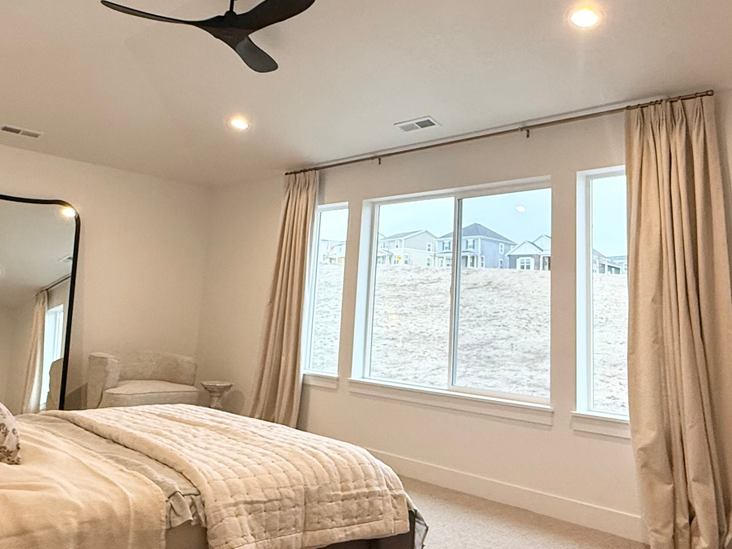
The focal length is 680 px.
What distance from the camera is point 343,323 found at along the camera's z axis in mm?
5725

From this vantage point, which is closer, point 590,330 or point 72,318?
point 590,330

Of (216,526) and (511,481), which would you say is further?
(511,481)

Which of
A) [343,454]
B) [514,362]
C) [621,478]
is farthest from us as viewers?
[514,362]

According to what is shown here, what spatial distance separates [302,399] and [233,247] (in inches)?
67.7

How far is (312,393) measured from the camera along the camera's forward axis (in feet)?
19.4

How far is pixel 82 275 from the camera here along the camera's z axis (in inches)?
242

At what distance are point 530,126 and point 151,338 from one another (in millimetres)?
4121

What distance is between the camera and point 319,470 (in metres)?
2.70

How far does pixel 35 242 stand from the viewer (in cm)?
585

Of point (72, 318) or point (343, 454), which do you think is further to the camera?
point (72, 318)

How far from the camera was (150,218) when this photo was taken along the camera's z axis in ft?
21.7

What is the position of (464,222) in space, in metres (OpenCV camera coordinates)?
(0.74, -0.42, 5.06)

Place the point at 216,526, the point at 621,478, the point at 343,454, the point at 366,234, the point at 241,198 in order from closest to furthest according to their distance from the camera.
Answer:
the point at 216,526
the point at 343,454
the point at 621,478
the point at 366,234
the point at 241,198

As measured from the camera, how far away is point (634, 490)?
384 cm

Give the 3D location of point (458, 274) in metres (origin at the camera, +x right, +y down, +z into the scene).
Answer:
(0.69, -0.03, 5.06)

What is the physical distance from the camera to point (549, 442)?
4273 mm

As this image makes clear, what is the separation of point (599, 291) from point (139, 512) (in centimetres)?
298

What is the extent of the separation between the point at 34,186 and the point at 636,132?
492 cm

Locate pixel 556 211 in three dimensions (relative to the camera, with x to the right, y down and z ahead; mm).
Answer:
(1224, -425, 4310)

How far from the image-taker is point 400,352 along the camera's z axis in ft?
17.8

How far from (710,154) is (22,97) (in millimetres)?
4516

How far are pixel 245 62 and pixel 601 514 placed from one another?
10.6 feet
